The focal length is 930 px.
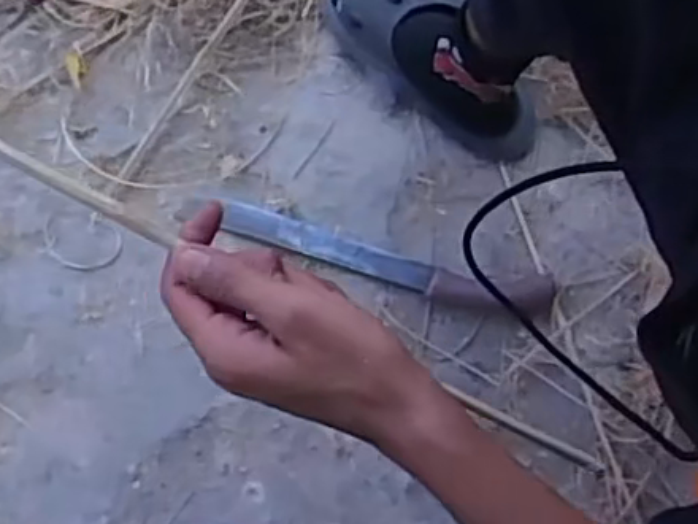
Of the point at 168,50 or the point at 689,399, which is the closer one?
the point at 689,399

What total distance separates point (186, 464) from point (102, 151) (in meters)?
0.37

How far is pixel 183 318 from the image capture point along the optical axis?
44.5cm

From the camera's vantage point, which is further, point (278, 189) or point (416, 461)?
point (278, 189)

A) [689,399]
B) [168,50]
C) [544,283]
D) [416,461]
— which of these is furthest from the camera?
[168,50]

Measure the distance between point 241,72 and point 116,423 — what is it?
42.5 centimetres

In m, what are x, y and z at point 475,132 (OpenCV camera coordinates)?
(0.145, -0.149, 1.068)

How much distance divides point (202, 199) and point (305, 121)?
14.9 centimetres

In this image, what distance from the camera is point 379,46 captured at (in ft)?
3.47

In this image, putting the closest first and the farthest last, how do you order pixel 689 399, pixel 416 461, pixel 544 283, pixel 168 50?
pixel 416 461 < pixel 689 399 < pixel 544 283 < pixel 168 50

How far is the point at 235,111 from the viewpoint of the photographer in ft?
3.58

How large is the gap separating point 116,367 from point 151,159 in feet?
0.79

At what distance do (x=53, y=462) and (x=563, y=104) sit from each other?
2.266 feet

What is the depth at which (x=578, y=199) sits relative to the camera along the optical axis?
3.432 ft

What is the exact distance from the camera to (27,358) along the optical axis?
104.2 centimetres

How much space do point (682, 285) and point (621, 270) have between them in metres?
0.52

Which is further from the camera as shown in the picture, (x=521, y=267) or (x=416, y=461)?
(x=521, y=267)

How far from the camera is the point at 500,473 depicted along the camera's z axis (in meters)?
0.42

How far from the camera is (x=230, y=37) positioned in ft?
3.65

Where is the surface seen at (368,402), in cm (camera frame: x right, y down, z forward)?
(0.9, 6.3, 41.8)

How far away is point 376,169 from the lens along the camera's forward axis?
107.0 centimetres

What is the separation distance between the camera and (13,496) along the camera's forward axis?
1.02m

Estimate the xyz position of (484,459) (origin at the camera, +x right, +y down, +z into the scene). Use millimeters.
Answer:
(62, 90, 420)
